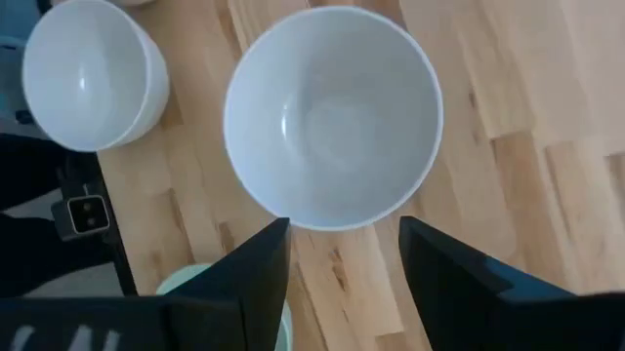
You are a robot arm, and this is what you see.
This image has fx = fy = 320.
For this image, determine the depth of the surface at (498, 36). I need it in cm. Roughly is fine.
31cm
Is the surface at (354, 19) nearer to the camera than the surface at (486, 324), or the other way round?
the surface at (486, 324)
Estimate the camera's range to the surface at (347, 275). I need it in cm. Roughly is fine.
36cm
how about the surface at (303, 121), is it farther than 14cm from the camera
yes
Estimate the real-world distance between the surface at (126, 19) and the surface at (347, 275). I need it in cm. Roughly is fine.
35cm
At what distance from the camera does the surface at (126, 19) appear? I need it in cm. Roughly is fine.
31cm
